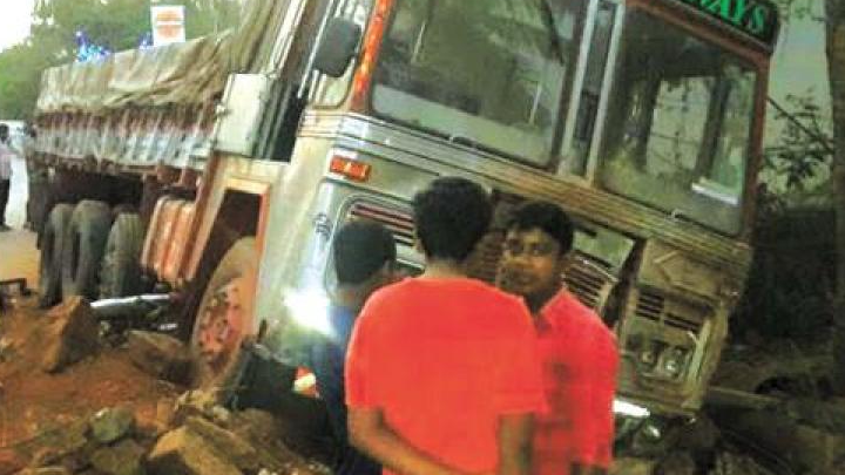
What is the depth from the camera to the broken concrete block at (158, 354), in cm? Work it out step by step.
Edge pixels: (124, 343), (192, 366)
Real size across the line of sight ≈ 39.4 cm
Apparent size = √((192 - 124)² + (366 - 343)²) = 72 px
Focal length ≈ 1290 px
Distance from the camera = focal length · real size / apparent size = 1290 · 39.4 / 72 = 705.9 cm
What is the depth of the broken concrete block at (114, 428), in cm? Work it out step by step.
Edge pixels: (88, 426), (133, 426)
Real size across the line of sight ≈ 19.2 cm
Apparent size = 133 - 88 = 45 px
Distance from the camera = focal length · real size / apparent size = 1290 · 19.2 / 45 = 550.4 cm
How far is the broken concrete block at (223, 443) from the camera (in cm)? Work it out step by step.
Edge pixels: (190, 415), (259, 469)
Real size across the line of sight ≈ 35.2 cm
Apparent size = √((259 - 190)² + (469 - 415)²) = 88 px
Distance from the camera = focal length · real size / apparent size = 1290 · 35.2 / 88 = 516.0 cm
